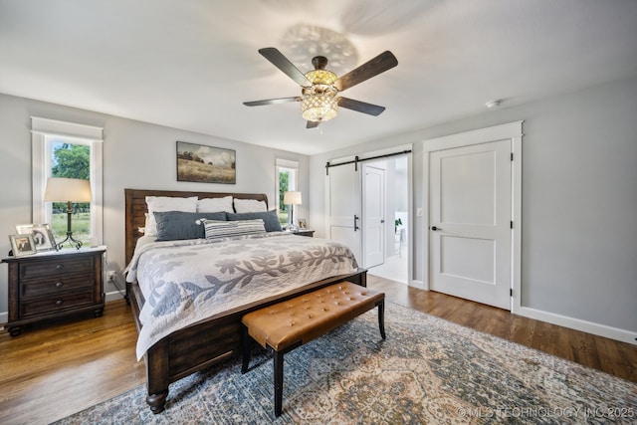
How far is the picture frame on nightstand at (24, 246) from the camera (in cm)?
225.8
